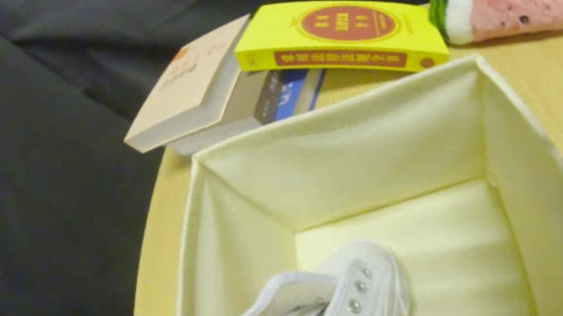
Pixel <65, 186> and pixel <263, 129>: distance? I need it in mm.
734 mm
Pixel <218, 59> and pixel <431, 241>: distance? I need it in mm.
369 mm
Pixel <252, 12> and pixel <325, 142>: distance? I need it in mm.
567 mm
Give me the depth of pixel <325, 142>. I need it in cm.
19.9 cm
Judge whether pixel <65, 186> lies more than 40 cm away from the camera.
yes
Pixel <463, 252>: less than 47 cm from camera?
yes
